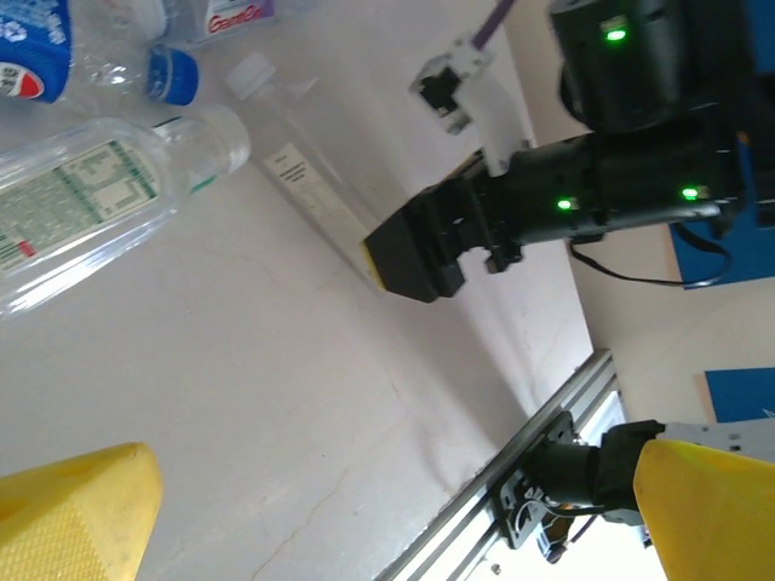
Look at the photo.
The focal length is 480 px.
The left-right offset of the blue label seen at (36,30) with respect to the end effector is 15.2 cm to the left.
To reach the white-capped bottle seen at (87,193), the hand has to go left.
Looking through the wrist camera, the vertical separation between the gripper's forward line and the white-capped bottle seen at (87,193) is 2.3 cm up.
Along the tool axis, the blue label seen at (36,30) sits beyond the tool tip by 15.8 cm.
